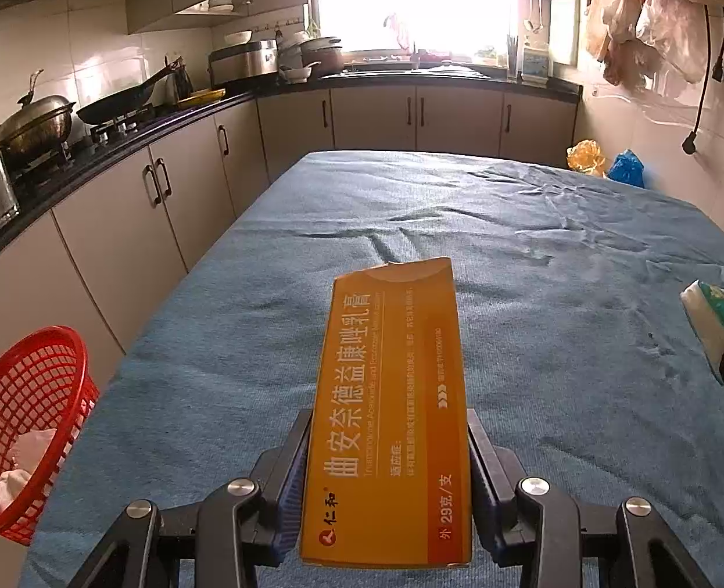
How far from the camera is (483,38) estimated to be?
1.495 m

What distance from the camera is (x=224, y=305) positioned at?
248 mm

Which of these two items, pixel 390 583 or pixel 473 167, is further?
pixel 473 167

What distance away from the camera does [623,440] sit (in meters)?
0.140

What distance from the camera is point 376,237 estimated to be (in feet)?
1.015

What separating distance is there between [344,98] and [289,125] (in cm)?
28.7

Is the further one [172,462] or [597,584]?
[172,462]

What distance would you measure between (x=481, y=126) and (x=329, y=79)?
68.6 centimetres

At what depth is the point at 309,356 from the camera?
0.672 feet

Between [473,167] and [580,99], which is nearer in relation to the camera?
[473,167]

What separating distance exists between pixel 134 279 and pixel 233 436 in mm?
936

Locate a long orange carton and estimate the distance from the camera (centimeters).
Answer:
[390, 410], 9.0 centimeters

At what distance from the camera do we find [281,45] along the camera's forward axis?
1.553 m

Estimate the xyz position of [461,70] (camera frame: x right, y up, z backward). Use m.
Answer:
(0.440, 1.074, -1.405)

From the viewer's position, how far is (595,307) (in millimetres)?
223

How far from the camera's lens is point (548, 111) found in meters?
1.227

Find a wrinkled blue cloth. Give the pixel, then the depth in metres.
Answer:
(536, 264), 0.270 metres

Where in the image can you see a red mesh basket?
(20,398)

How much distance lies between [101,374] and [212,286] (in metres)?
0.775

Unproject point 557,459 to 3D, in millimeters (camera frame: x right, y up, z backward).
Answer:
(94, -79, -139)
